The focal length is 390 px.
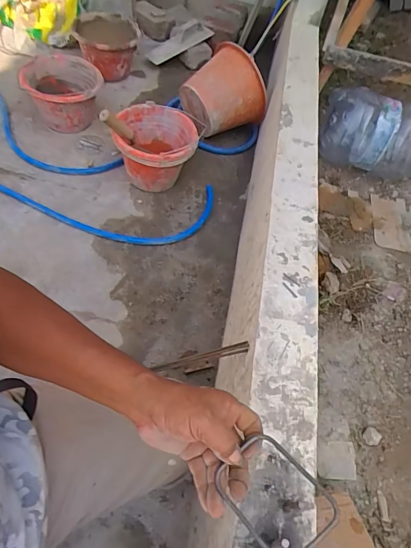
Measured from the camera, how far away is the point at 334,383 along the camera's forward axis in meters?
0.908

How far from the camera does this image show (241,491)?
1.285ft

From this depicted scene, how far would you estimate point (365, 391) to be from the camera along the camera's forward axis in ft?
2.983

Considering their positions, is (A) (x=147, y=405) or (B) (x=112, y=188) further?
(B) (x=112, y=188)

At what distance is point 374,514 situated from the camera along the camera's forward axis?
75.8cm

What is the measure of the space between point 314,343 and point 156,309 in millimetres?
505

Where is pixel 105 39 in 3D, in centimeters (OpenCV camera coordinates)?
(-38.5, -90.4, 149.7)

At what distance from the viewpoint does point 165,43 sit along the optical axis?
1.589 m

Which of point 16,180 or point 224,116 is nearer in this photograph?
point 16,180

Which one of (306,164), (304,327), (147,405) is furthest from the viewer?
(306,164)

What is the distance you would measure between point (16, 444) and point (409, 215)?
1.255 metres

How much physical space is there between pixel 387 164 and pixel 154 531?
4.240 feet

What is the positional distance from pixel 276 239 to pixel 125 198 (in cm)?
62.1

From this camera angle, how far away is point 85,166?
1.230 m

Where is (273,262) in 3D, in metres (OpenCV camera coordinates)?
(0.118, -0.020, 0.671)

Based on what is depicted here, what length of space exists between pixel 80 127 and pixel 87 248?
474mm

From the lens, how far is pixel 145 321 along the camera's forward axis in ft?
3.224

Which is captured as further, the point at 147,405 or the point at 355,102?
the point at 355,102

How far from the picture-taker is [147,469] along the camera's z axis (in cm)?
61.3

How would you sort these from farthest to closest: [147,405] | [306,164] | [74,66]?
[74,66], [306,164], [147,405]

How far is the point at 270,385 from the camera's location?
0.548 m

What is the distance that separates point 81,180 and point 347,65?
931 mm

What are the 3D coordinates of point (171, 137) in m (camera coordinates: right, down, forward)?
(-0.107, -0.431, 1.226)
